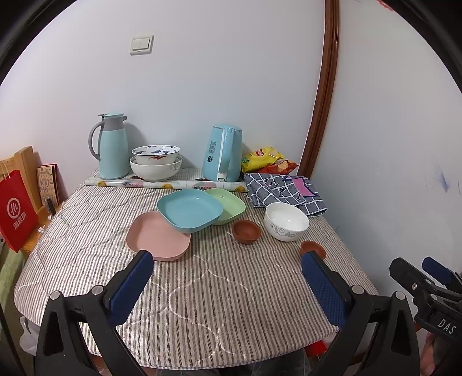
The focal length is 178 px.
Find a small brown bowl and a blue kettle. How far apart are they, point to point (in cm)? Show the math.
Small brown bowl: at (247, 232), depth ≈ 43.5 cm
Blue kettle: at (222, 153), depth ≈ 52.8 cm
Difference across the image ≈ 22.9 cm
Depth difference = 52.8 - 43.5 = 9.3 cm
Total distance = √(difference across the image² + depth difference²) = √(22.9² + 9.3²) = 24.7 cm
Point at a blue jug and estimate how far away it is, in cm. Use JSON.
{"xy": [111, 147], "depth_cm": 49.9}
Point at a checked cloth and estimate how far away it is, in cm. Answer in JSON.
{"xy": [286, 194], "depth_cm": 58.0}
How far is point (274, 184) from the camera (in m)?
0.592
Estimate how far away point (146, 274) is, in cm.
9.3
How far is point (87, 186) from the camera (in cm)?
49.3
